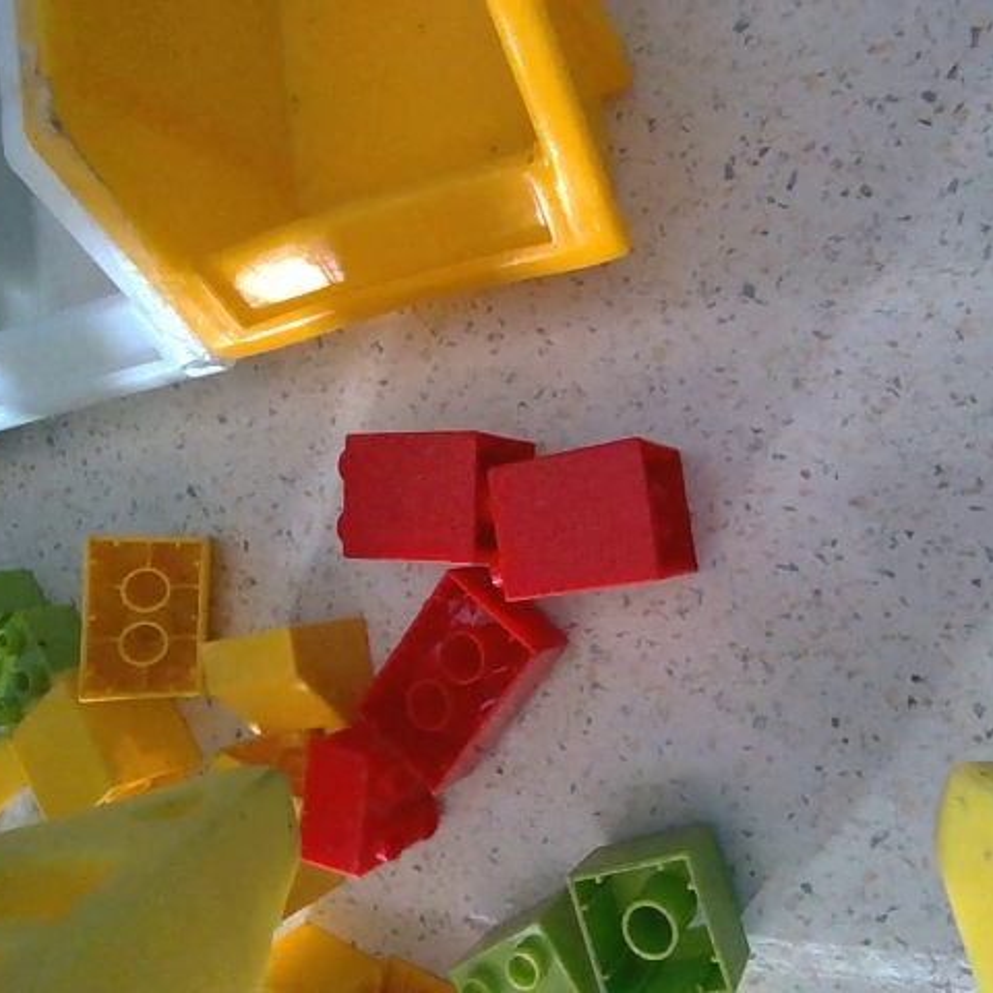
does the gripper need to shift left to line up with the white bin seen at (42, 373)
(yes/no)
Yes
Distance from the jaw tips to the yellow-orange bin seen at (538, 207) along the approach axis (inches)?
4.7in from the fingertips.
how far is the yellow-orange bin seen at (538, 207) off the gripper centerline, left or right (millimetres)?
Around 16mm to the left.
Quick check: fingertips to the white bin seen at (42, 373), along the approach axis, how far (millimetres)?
About 162mm, forward only.
